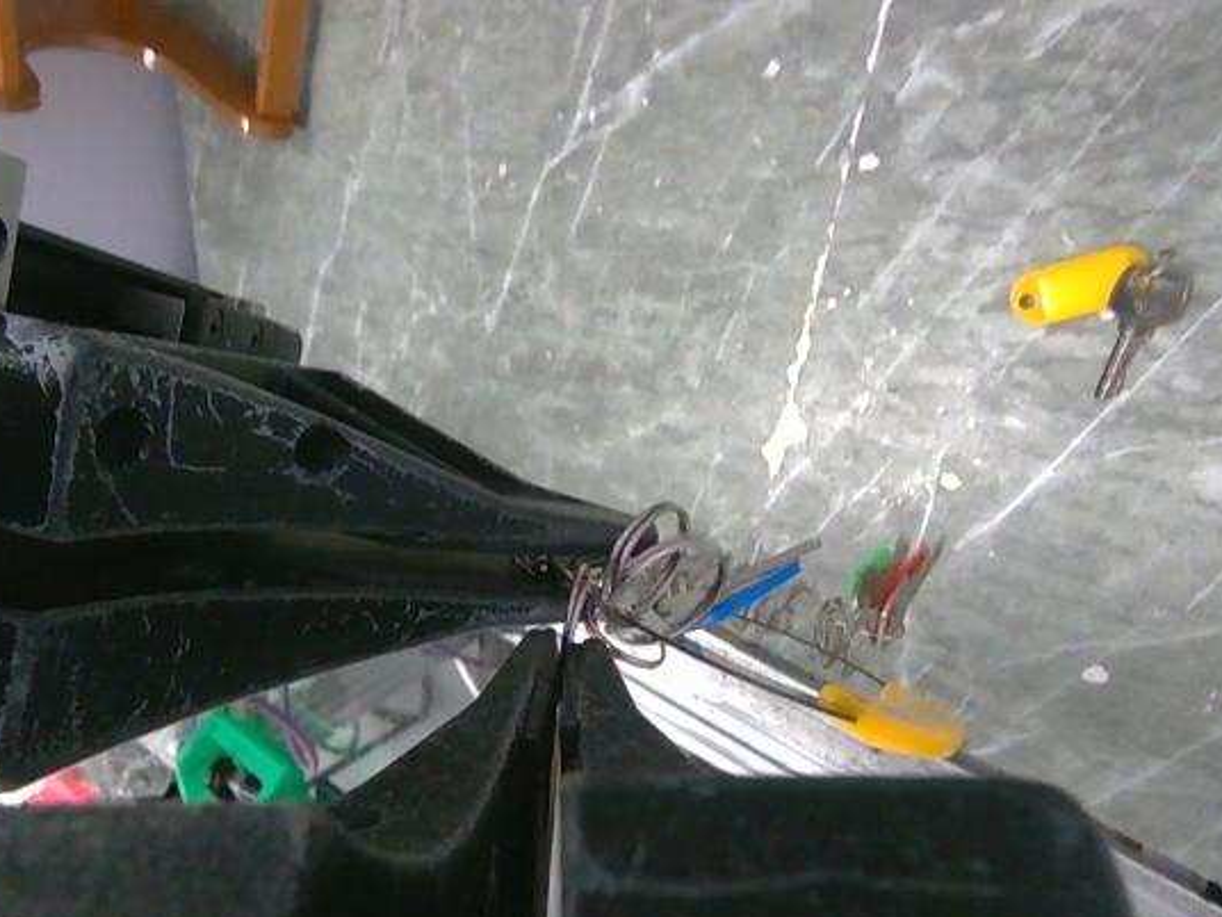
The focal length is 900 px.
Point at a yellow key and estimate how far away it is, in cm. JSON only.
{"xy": [1065, 290], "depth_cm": 34.4}
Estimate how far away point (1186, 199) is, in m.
0.314
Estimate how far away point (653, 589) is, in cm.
16.6
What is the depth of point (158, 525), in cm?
10.5
